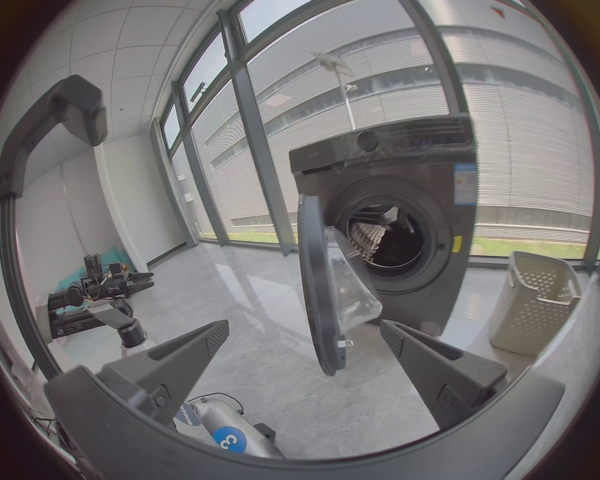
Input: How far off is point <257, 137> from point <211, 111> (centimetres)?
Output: 98.8
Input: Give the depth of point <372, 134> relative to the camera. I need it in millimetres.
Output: 369
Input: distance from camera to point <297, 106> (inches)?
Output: 40.8
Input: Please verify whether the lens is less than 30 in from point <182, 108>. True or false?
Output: false
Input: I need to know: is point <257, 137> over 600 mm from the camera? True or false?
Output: true
